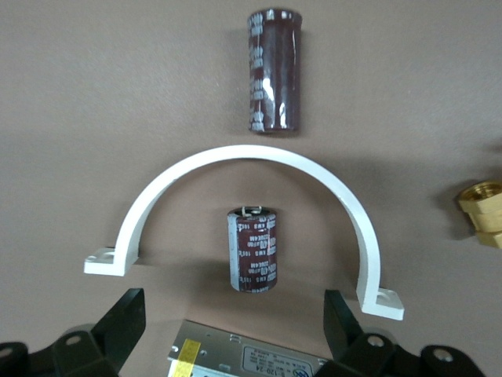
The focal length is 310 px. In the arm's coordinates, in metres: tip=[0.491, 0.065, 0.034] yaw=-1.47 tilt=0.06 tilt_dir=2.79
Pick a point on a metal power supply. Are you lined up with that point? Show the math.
Metal power supply: at (244, 357)
Spot straight below the gripper: (237, 291)
Error right in the image ≈ 0.003 m
Error up in the image ≈ -0.051 m
Image right, in the arm's axes = (cos(yaw), sin(yaw)) = (cos(-1.47), sin(-1.47)) = (0.101, -0.995)
Image up, in the arm's axes = (-sin(yaw), cos(yaw)) = (0.995, 0.101)
Move = error right × image right + error up × image up = 0.003 × (0.101, -0.995) + (-0.051) × (0.995, 0.101) = (-0.050, -0.008) m
Goal = tip + move = (0.491, 0.065) + (-0.050, -0.008) = (0.441, 0.057) m
Distance to move = √((-0.050)² + (-0.008)²) = 0.051 m
Lined up (within 0.02 m)? 0.051 ≥ 0.02, so no
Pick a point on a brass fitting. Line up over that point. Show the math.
Brass fitting: at (482, 212)
Spot straight below the gripper: (237, 291)
Error right in the image ≈ 0.143 m
Error up in the image ≈ 0.046 m
Image right, in the arm's axes = (cos(yaw), sin(yaw)) = (cos(-1.47), sin(-1.47)) = (0.101, -0.995)
Image up, in the arm's axes = (-sin(yaw), cos(yaw)) = (0.995, 0.101)
Move = error right × image right + error up × image up = 0.143 × (0.101, -0.995) + 0.046 × (0.995, 0.101) = (0.060, -0.138) m
Goal = tip + move = (0.491, 0.065) + (0.060, -0.138) = (0.551, -0.073) m
Distance to move = √(0.060² + (-0.138)²) = 0.150 m
Already lined up (within 0.02 m)? 0.150 ≥ 0.02, so no
